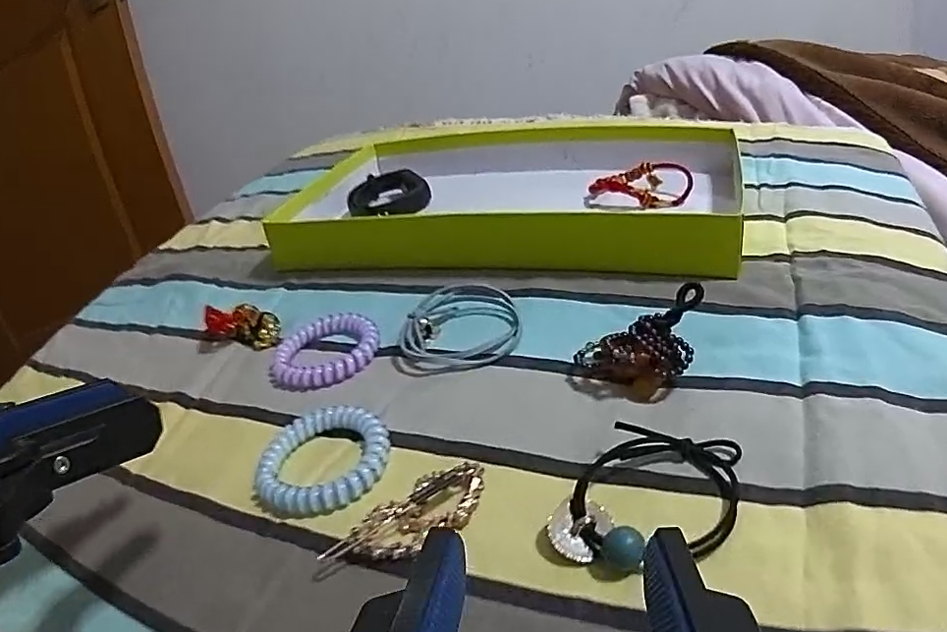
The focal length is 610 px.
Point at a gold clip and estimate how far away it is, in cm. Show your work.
Pixel: (413, 512)
Endpoints: (338, 561), (483, 479)
Span in pixels = √((483 - 338)² + (561 - 479)²) = 167 px
Actual span ≈ 5.6 cm
Depth = focal length × actual span / span in pixels = 610 × 5.6 / 167 = 20.5 cm
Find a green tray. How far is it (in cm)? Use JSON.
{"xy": [506, 247], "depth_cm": 30.1}
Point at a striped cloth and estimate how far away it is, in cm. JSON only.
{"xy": [850, 522], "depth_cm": 16.9}
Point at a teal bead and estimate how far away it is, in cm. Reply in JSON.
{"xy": [623, 549], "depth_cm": 16.7}
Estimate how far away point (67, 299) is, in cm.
103.5
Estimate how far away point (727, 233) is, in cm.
26.7
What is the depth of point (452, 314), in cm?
28.6
